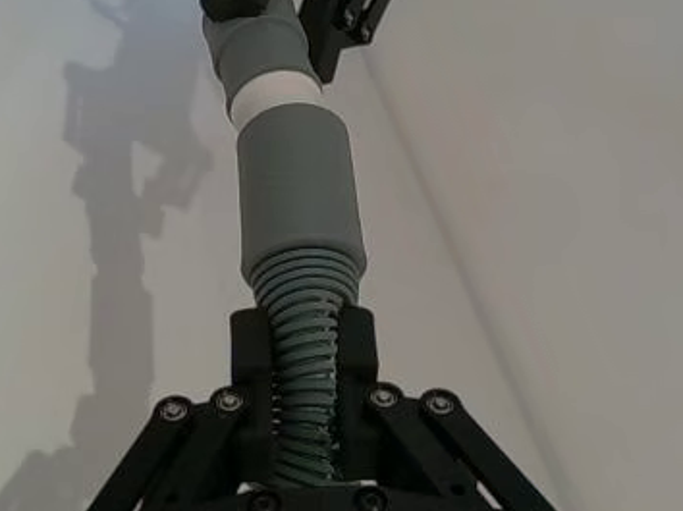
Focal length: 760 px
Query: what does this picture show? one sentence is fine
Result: it shows a black gripper's jaws closed around a grey ribbed hose with a smooth cuff, against a plain pale background.
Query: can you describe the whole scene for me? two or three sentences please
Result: a black gripper is holding a grey ribbed hose with a smooth grey cuff and a pale band further up. another black mechanical part is partly visible at the top, near the far end. the background is a plain pale surface with a shadow on the left and a faint line running down the right.
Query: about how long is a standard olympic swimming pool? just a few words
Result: 50 metres long
Query: Estimate depth: point (215, 207). Report lengths in inches.
Result: 16.4 inches
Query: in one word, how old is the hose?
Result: unknown
Query: Is point (2, 147) in front of the ribbed hose at (307, 351), as seen from the camera?
Result: no
Query: Are the camera and point (101, 205) more than 11 inches apart?
Result: yes
